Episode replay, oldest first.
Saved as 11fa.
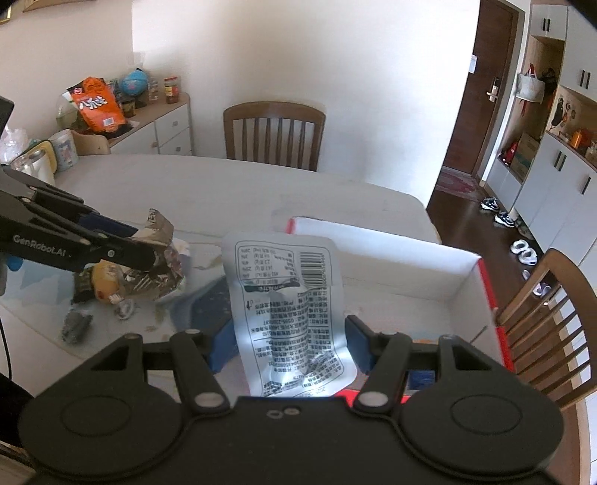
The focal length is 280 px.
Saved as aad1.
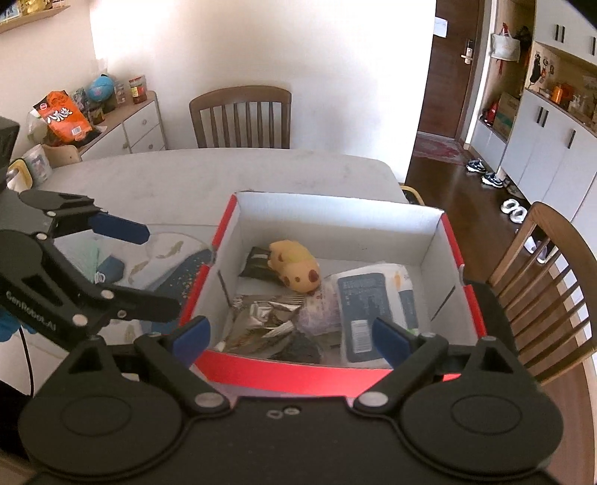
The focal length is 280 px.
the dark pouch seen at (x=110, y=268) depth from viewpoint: 15.7 in
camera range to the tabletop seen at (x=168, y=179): 22.6 in
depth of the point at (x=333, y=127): 46.9 in
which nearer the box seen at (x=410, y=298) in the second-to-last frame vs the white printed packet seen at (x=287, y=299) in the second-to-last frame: the white printed packet
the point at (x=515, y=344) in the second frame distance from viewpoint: 23.3 in
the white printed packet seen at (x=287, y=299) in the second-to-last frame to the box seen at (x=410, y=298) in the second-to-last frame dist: 13.0 in
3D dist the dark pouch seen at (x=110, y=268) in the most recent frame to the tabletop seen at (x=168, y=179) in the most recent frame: 10.3 in
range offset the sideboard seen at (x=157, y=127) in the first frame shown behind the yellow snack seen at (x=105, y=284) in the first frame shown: 25.3 in
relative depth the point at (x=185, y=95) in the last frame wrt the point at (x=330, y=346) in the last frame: 31.2 in
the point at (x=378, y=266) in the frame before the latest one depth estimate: 15.1 in
